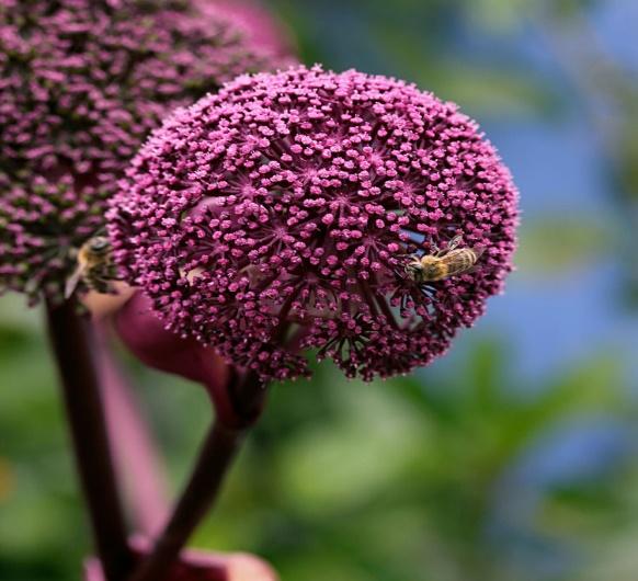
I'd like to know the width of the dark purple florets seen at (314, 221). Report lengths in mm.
73 millimetres or so.
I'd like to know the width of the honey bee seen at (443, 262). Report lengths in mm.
5 millimetres or so.
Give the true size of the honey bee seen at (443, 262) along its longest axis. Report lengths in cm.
My estimate is 1.4 centimetres.
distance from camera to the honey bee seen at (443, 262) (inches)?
Maybe 11.9 inches.
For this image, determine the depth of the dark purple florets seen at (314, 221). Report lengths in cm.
It's 30.0 centimetres away.
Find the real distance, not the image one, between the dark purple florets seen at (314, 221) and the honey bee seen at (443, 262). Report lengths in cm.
Straight line: 2.4 centimetres.
